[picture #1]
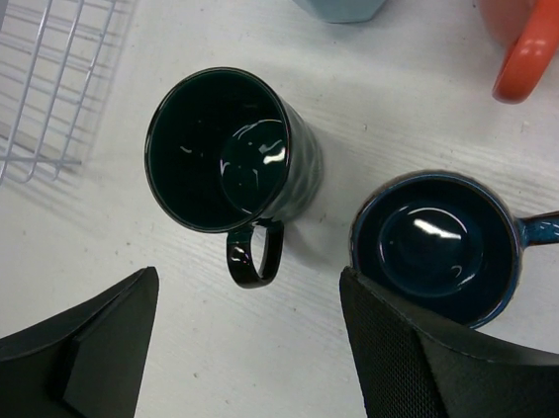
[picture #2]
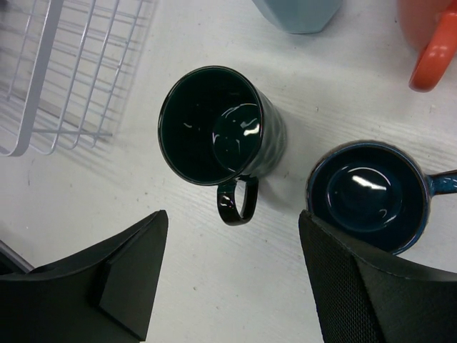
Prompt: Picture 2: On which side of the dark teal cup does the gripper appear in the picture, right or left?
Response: Left.

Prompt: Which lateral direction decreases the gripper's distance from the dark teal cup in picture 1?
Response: Right.

